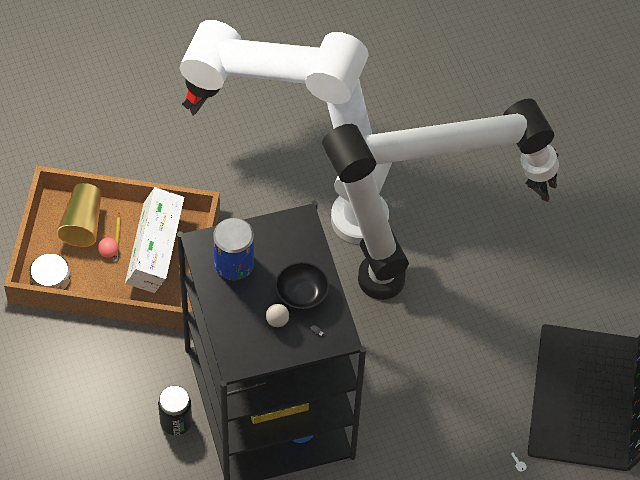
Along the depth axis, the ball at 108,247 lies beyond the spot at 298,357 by 61 cm.
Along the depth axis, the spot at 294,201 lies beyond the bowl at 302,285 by 66 cm.
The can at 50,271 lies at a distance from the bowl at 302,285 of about 74 cm.
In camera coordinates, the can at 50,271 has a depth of 424 cm.
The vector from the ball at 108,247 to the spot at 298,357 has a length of 76 cm.
